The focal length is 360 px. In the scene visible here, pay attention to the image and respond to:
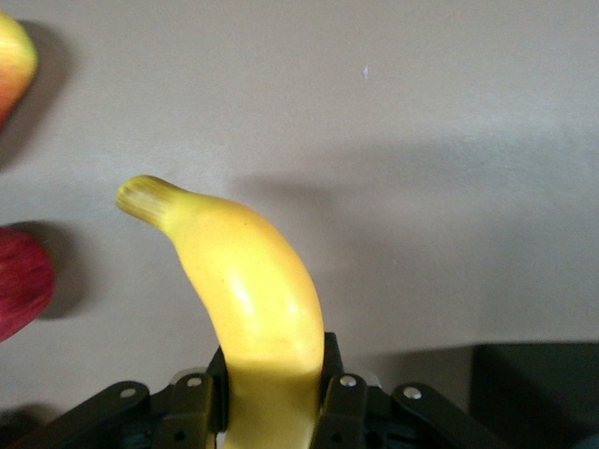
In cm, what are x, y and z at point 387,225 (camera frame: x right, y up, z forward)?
(5.7, 0.2, 24.1)

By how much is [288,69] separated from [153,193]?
13.4cm

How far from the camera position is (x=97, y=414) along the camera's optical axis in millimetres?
98

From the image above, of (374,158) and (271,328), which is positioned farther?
(374,158)

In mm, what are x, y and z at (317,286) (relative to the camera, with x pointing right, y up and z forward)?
(10, -40, 247)

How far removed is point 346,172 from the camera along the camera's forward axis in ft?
0.77

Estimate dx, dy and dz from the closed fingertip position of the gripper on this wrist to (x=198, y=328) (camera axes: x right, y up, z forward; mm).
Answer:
(-61, -7, 86)

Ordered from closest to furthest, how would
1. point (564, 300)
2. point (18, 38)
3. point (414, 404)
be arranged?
point (414, 404)
point (18, 38)
point (564, 300)

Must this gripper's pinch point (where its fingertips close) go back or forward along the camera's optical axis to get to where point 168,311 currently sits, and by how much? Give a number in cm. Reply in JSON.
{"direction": "forward", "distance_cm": 8.5}

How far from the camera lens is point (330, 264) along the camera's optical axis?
245mm

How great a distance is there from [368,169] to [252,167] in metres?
0.07

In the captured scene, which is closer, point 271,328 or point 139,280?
point 271,328

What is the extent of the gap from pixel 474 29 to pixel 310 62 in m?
0.10

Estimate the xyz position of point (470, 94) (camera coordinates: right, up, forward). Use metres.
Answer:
(0.106, 0.085, 0.228)

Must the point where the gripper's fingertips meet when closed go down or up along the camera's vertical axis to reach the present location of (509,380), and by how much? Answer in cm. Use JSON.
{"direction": "down", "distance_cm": 2.7}

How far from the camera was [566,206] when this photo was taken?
0.24m

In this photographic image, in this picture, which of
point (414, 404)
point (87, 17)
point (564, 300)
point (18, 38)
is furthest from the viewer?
point (564, 300)

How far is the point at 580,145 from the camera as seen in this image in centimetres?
23.2

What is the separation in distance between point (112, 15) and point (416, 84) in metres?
0.19

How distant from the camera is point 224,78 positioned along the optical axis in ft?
0.74

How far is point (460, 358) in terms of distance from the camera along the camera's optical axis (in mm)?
255

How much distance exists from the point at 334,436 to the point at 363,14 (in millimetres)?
228

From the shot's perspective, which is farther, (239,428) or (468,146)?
(468,146)

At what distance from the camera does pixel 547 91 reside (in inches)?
8.96

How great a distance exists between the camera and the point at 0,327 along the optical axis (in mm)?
193

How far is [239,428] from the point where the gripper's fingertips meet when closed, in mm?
45

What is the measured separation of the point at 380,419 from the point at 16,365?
0.28 m
